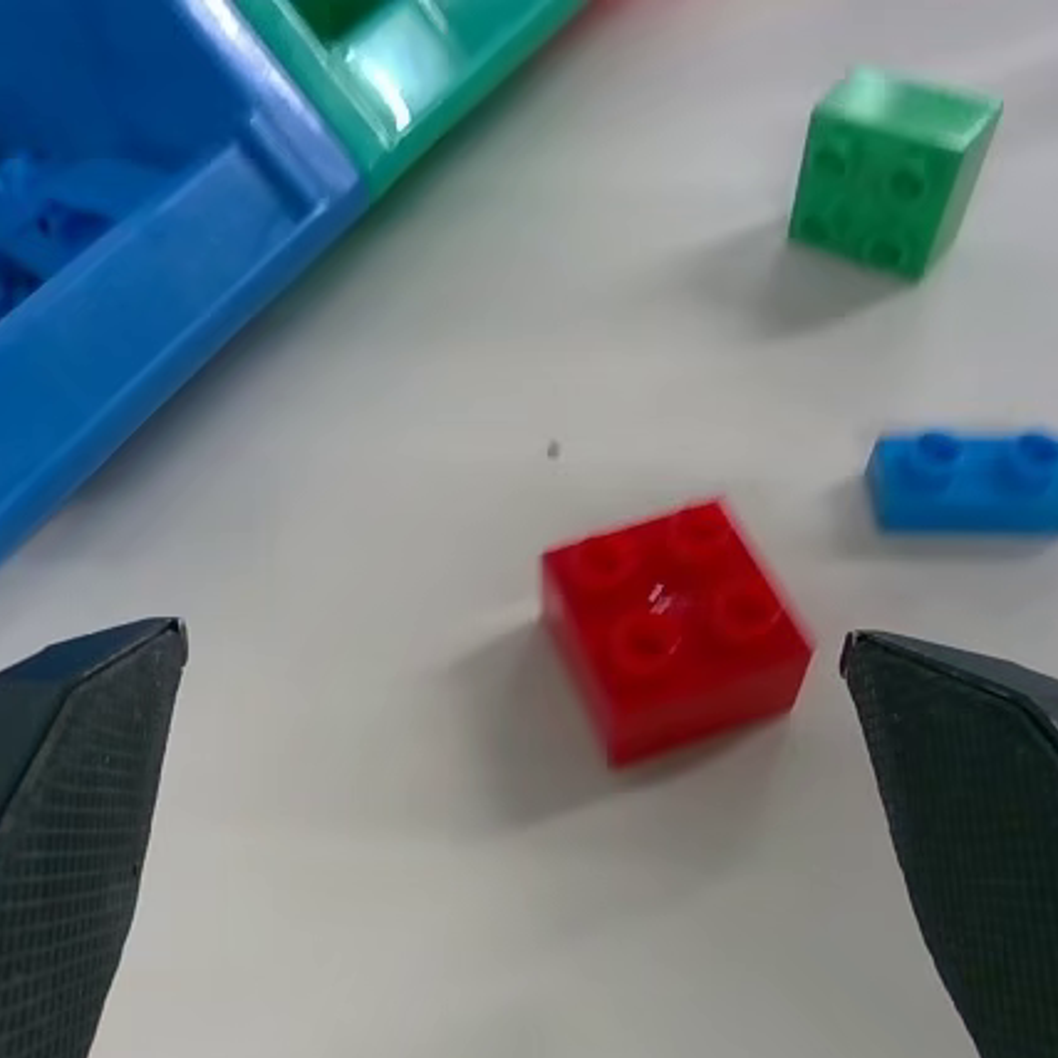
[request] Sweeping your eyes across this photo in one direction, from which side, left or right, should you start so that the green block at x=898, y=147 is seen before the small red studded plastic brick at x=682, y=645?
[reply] Right
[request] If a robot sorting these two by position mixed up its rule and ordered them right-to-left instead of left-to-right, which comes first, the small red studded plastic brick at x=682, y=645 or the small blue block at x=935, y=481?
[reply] The small blue block
